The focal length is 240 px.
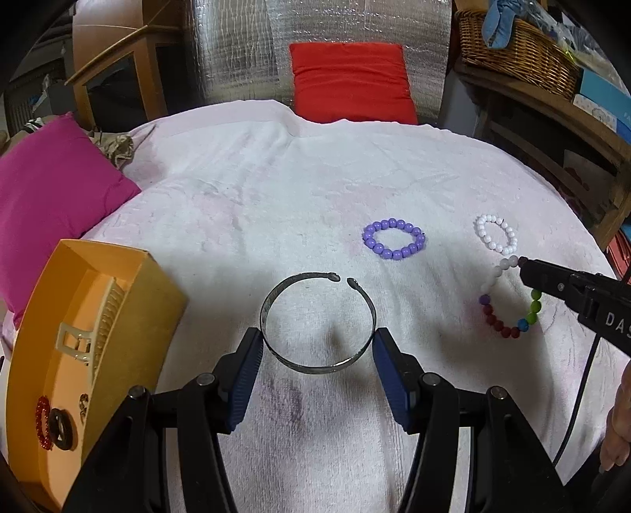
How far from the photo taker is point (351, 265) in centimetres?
21.1

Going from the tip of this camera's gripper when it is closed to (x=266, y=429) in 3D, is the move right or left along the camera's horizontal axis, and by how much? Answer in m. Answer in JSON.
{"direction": "left", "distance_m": 0.030}

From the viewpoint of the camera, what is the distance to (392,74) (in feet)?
1.918

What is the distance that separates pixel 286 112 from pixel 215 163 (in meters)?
0.241

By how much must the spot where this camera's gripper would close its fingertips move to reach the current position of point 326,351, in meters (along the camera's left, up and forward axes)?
(-0.009, -0.022, 0.033)

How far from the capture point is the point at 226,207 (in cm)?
27.5

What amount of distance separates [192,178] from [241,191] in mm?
136

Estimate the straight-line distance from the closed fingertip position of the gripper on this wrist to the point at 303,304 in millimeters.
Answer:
61

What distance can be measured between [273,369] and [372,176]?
27.4 centimetres

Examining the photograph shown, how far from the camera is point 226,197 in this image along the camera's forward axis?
11.52 inches

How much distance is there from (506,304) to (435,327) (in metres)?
0.087

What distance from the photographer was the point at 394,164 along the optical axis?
339 mm

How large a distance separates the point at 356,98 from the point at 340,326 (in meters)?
0.712

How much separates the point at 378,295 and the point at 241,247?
0.454ft

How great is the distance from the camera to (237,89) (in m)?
0.720

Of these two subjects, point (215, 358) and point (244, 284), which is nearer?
point (215, 358)

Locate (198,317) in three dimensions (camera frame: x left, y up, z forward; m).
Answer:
(0.096, -0.039, 0.181)

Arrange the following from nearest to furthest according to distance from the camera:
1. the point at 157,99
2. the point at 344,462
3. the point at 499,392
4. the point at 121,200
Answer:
1. the point at 499,392
2. the point at 344,462
3. the point at 121,200
4. the point at 157,99

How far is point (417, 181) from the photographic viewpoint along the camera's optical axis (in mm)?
301

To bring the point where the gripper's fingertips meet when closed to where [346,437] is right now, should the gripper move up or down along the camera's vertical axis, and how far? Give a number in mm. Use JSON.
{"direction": "down", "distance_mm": 69}

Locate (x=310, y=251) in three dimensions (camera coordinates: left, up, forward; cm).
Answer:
(0.4, 1.8, 22.5)

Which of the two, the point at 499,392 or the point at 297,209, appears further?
the point at 297,209

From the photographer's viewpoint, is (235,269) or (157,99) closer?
(235,269)

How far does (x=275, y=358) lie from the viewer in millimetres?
161

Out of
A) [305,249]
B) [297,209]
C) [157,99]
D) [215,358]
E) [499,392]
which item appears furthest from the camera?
[157,99]

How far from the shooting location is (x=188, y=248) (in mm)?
235

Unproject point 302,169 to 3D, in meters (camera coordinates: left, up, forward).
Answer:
(0.018, 0.150, 0.336)
